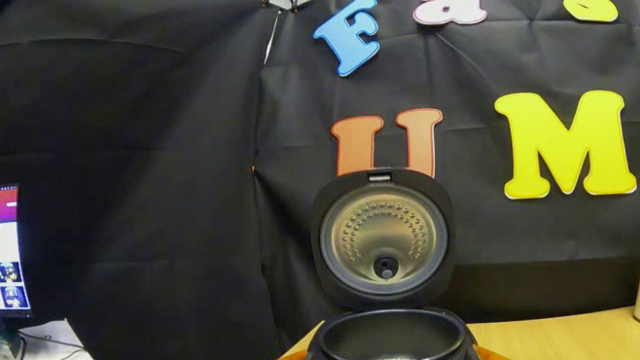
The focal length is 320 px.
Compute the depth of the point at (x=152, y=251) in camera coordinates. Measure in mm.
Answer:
733 millimeters or so.
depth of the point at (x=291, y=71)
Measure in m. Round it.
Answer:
Maybe 1.02 meters.
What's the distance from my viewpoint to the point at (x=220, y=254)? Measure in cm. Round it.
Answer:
Approximately 85 centimeters.
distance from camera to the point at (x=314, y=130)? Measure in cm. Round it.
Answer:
Estimated at 91 centimeters.
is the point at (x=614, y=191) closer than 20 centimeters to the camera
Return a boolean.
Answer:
False
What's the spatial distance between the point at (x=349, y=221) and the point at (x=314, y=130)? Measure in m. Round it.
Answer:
About 0.52 meters, straight-line.
